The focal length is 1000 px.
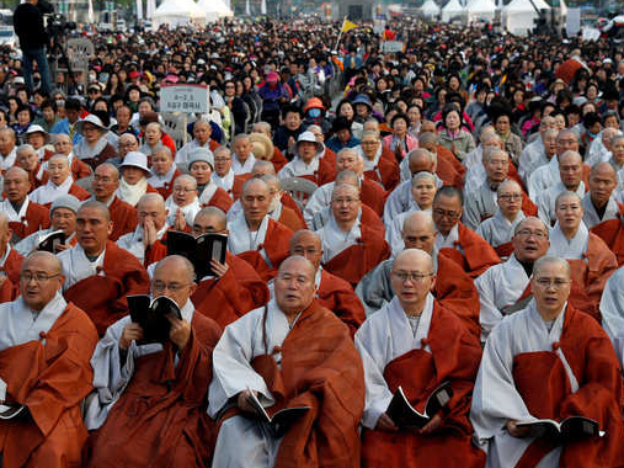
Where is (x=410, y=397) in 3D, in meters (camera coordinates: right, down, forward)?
(0.52, 0.87, 5.37)

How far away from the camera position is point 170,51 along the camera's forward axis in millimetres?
33148

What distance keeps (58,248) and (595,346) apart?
370 centimetres

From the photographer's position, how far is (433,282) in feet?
19.5

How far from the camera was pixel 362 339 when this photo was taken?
5.56 meters

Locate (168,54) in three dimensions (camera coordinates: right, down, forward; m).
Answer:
(-4.18, -5.20, 28.91)

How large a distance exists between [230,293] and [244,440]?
157 centimetres

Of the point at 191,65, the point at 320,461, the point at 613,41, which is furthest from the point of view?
the point at 613,41

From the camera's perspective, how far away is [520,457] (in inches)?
199

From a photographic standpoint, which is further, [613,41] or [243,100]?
[613,41]

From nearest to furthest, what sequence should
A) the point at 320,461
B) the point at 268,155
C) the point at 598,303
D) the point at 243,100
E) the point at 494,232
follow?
1. the point at 320,461
2. the point at 598,303
3. the point at 494,232
4. the point at 268,155
5. the point at 243,100

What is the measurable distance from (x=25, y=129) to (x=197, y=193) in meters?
5.50

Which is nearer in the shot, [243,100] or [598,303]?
[598,303]

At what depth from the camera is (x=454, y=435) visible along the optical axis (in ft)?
16.8

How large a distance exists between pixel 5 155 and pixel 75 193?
2.09 m

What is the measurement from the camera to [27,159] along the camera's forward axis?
9963mm

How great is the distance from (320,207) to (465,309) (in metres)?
2.72

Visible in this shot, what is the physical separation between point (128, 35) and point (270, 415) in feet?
139

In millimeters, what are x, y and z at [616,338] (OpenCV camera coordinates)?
(1768, 604, 5846)

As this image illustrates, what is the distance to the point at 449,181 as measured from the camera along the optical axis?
1071 centimetres

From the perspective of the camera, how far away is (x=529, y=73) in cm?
2200

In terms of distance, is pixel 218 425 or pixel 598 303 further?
pixel 598 303

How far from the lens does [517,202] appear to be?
26.4 feet
